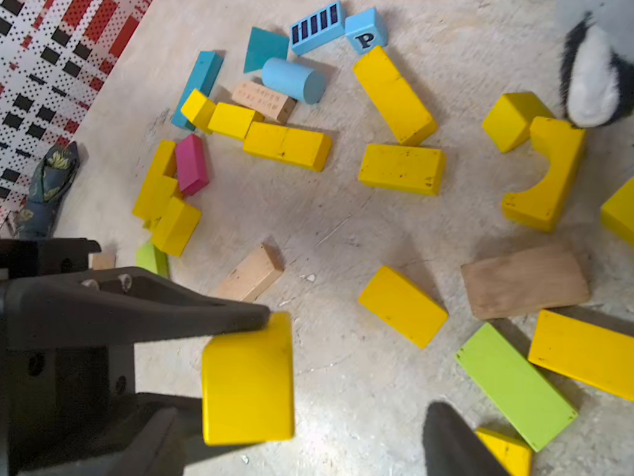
- Tell me if the light blue cube is further right than the fingers. Yes or no?
= Yes
- need to line up on the light blue brick, how much each way
(Unit: centimetres) Round it. Count right and up as positive.
= [1, 6]
- How far am I from the bare-wood block, measured at the fingertips in centimetres? Round it.
= 35
